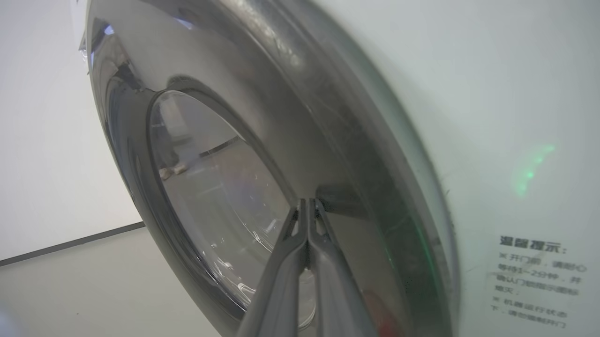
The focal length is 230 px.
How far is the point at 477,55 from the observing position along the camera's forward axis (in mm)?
69

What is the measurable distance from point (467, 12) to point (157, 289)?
1102mm

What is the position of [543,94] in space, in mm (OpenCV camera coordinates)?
(71, -21, 63)

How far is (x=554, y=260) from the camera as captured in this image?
77 mm

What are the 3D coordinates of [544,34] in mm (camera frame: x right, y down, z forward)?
(67, -36, 58)

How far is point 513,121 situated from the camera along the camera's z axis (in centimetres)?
7.0

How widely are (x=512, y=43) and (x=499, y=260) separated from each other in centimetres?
7.8

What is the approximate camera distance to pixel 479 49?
0.224 ft

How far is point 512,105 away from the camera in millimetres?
68

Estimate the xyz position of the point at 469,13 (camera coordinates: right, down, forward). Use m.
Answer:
(0.054, -0.049, 0.070)

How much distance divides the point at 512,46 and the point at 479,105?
0.018 m

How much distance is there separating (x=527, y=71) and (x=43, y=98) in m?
1.424

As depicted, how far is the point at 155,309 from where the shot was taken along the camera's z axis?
0.771 m

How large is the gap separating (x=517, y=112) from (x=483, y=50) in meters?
0.022

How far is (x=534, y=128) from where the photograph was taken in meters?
0.068

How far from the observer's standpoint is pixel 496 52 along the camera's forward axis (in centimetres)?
6.6

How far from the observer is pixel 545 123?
2.58 inches
